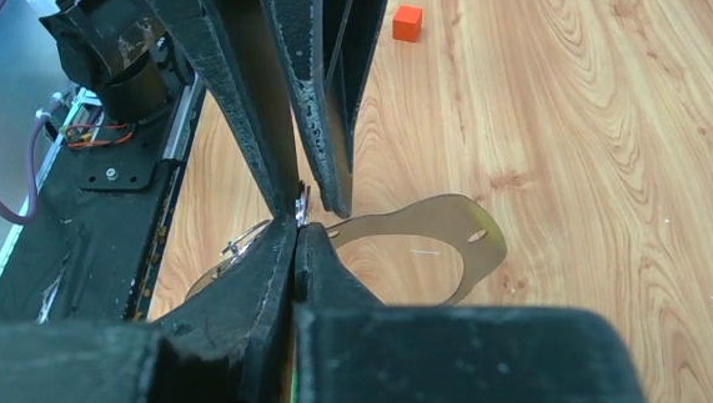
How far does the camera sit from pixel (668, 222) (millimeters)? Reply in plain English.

From the lens, pixel (668, 222) is about 424 mm away.

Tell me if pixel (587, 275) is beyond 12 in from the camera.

yes

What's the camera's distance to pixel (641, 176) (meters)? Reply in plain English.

Pixel (641, 176) lies at roughly 0.449 m from the camera.

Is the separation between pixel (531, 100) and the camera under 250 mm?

no

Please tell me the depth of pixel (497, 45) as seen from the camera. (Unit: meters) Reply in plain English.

From the lens, pixel (497, 45) is about 0.543 m away.

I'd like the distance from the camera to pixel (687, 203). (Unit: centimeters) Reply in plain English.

The camera sees pixel (687, 203) at a depth of 43.2 cm.

